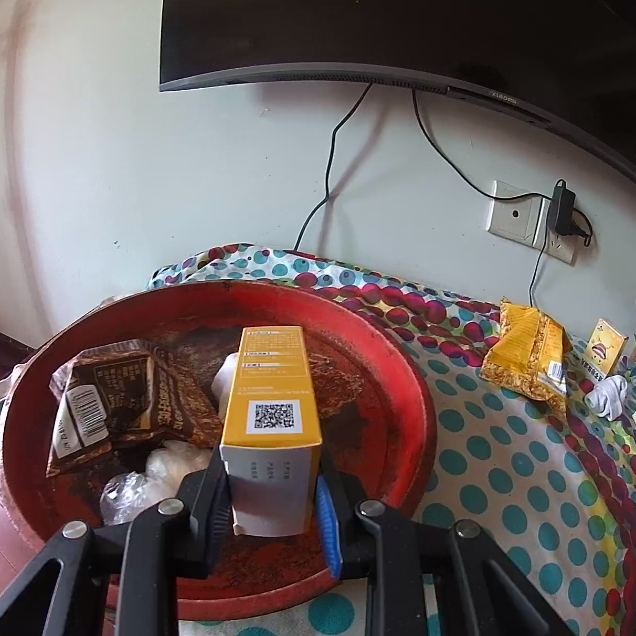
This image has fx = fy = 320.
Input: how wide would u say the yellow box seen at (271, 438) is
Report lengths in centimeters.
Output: roughly 3.0cm
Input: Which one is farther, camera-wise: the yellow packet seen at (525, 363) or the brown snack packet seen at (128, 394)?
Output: the yellow packet
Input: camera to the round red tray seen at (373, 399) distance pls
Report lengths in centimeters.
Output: roughly 26.0cm
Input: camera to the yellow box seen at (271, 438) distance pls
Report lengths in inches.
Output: roughly 3.7in
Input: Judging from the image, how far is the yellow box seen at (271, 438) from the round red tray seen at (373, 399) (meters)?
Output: roughly 0.187m
